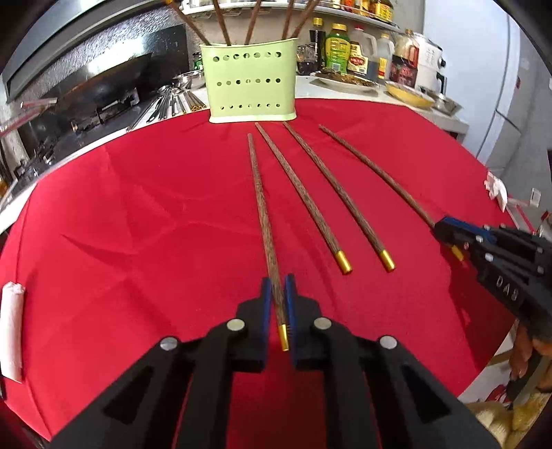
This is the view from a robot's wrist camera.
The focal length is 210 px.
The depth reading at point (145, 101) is 46.4 centimetres.
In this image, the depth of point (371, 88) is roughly 44.4 centimetres.
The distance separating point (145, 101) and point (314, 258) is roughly 67.2 centimetres.
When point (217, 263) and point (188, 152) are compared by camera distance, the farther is point (188, 152).
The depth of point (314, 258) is 14.6 centimetres.
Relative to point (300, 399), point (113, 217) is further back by 8.3 centimetres.
